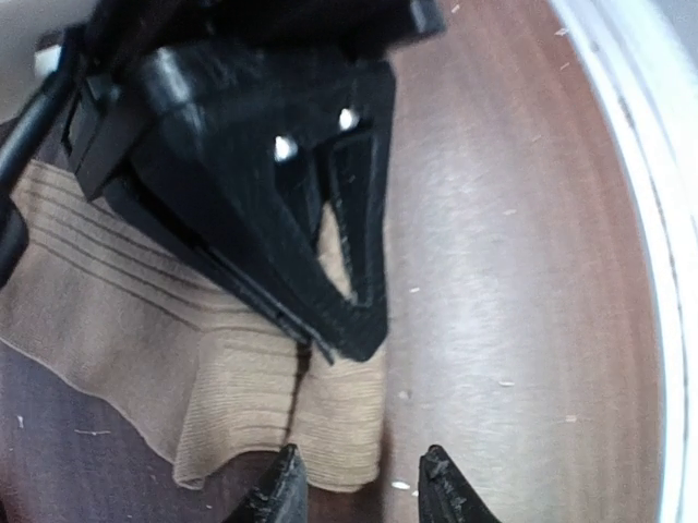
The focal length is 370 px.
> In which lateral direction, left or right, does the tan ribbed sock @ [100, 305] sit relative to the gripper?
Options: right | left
left
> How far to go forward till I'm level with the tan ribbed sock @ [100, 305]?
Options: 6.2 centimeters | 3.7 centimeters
3.7 centimeters
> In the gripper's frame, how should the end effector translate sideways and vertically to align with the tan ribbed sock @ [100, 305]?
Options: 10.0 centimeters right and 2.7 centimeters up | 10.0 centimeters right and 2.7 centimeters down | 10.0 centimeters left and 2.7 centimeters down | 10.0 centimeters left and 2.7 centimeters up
10.0 centimeters left and 2.7 centimeters up
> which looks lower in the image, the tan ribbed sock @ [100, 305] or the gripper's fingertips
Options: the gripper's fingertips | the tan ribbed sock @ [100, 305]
the gripper's fingertips
